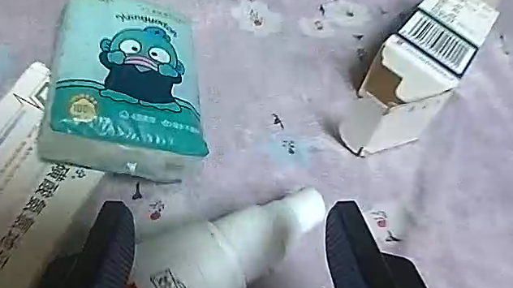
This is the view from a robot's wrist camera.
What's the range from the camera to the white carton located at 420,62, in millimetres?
187 mm.
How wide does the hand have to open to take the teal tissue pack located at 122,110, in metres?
Maybe 0.051 m.
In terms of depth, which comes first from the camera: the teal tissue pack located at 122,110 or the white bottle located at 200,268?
The white bottle is closer to the camera.
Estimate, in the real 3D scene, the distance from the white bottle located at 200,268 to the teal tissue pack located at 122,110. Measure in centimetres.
They're about 5.5 cm apart.
